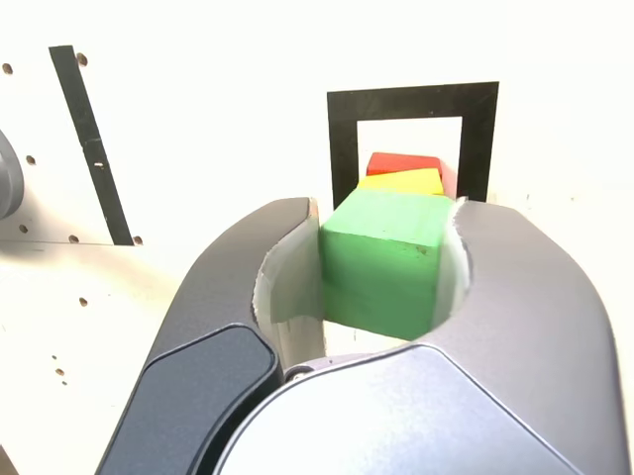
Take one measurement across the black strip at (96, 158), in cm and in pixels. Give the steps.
True size: about 14.9 cm
Edge pixels: (60, 46), (125, 244)
Size in the image = sqrt((125 - 60)^2 + (244 - 46)^2) = 208 px
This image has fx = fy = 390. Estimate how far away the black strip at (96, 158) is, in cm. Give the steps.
Depth = focal length * true size / size in the image = 390 * 14.9 / 208 = 27.9 cm
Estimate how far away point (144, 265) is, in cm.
32.5
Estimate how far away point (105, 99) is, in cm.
26.8
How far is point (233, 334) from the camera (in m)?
0.073
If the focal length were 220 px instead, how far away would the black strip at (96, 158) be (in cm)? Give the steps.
Depth = focal length * true size / size in the image = 220 * 14.9 / 208 = 15.8 cm
